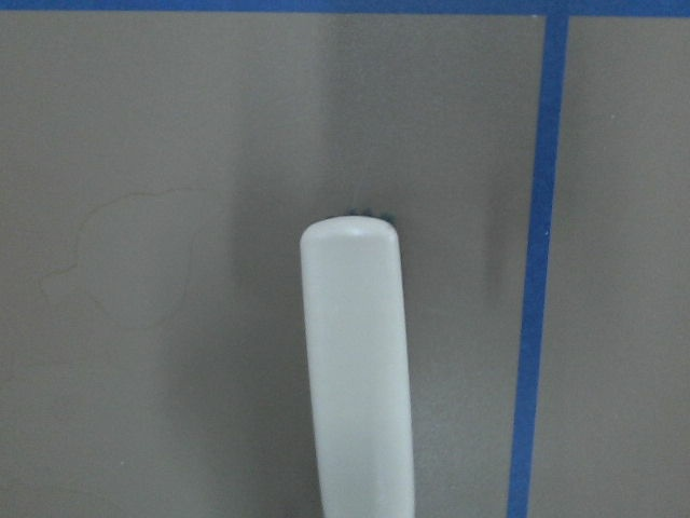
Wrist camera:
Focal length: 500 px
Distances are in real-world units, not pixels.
Prompt: what is distance between the spot at x=412, y=210 and the spot at x=521, y=367
Spell it out.
Response: nine centimetres

Prompt: What is the distance between the spot at x=66, y=82 and the spot at x=223, y=140, measured point to point? Spell it out.
Response: eight centimetres

Prompt: From where this photo was taken, how far away is the spot at x=163, y=84? Spell it out.
Response: twenty-four centimetres

Prompt: Let me know the depth of the spot at x=521, y=367. Spell it out.
Response: twenty-four centimetres

Prompt: How far is the spot at x=143, y=203 from where the picture was taken? Spell it out.
Response: twenty-five centimetres

